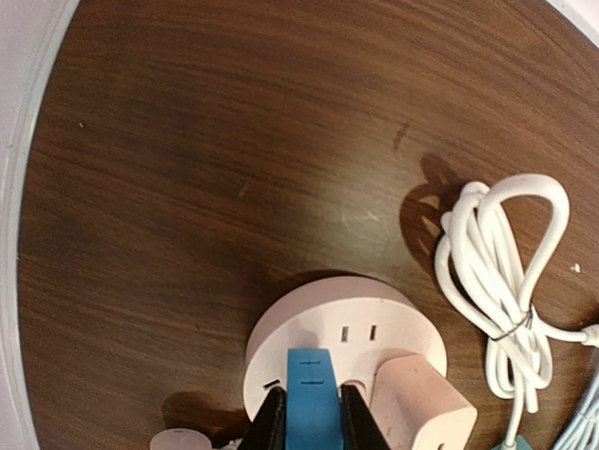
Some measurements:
[request] Next: the surface at (363,26) or the surface at (220,379), which is closer to the camera?
a. the surface at (363,26) b. the surface at (220,379)
[reply] a
[request] Depth estimate for the surface at (277,218), please.
a. 0.082 m b. 0.150 m
[reply] b
[request] How far is the surface at (86,353) to the surface at (517,302)?
a. 0.122 m b. 0.059 m c. 0.517 m d. 0.251 m
[reply] d
[request] Could you estimate how far the surface at (230,294) is from the camera?
a. 0.154 m b. 0.470 m c. 0.821 m d. 0.269 m
[reply] a
[request] How much distance separates the camera from the surface at (86,353)?
a. 0.503 m b. 0.277 m c. 0.153 m
[reply] c
[request] What is the depth value of the surface at (131,129)?
a. 0.046 m b. 0.080 m c. 0.138 m
[reply] c
[request] Estimate how far from the lens the surface at (517,302) is.
a. 0.315 m b. 0.145 m c. 0.687 m
[reply] b
